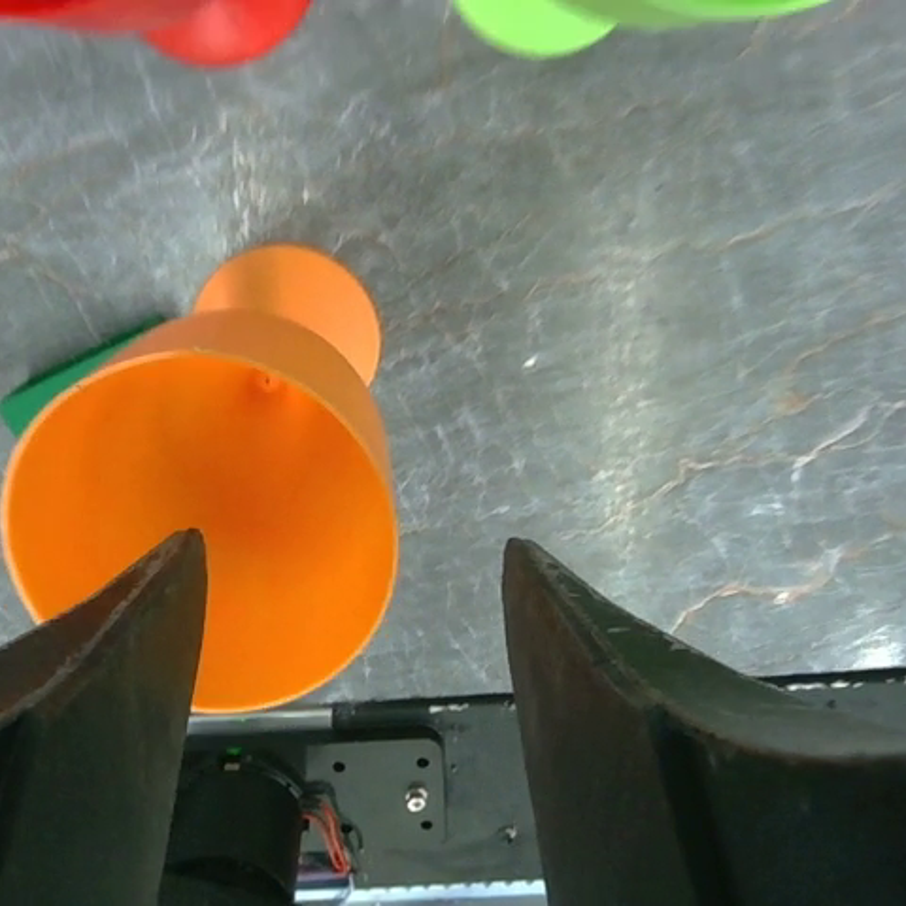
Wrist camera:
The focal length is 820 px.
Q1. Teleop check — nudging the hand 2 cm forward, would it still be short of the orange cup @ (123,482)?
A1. yes

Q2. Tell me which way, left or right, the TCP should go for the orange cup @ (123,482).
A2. left

